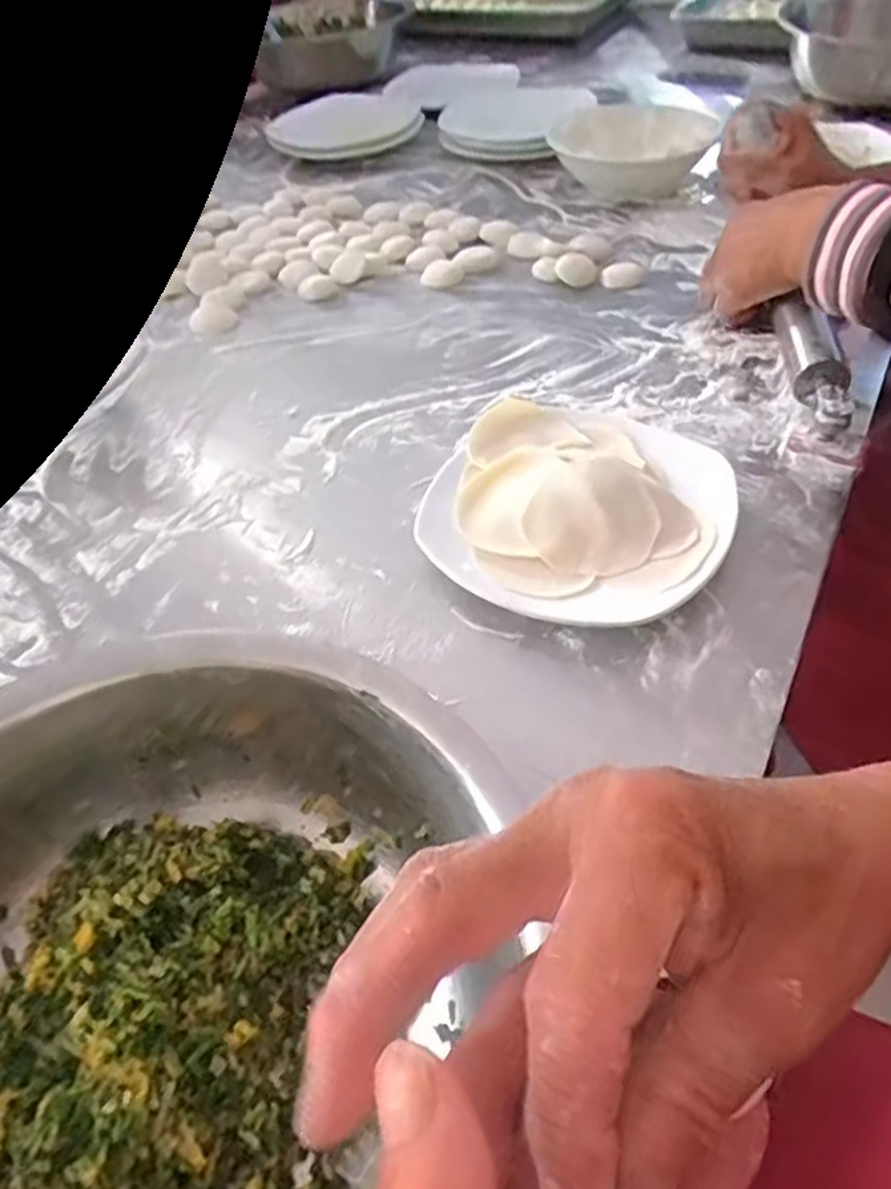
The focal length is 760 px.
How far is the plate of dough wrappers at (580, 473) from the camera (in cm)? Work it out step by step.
Edges: (415, 514), (738, 514)
Actual size ≈ 20.1 cm
Apparent size = 738 - 415 = 323 px
Distance from the camera = focal length × actual size / apparent size = 760 × 20.1 / 323 = 47.3 cm
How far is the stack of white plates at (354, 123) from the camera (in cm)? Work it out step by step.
Edges: (265, 137), (424, 117)
Actual size ≈ 21.9 cm
Apparent size = √((424 - 265)² + (137 - 117)²) = 160 px
Distance from the camera = focal length × actual size / apparent size = 760 × 21.9 / 160 = 104.0 cm
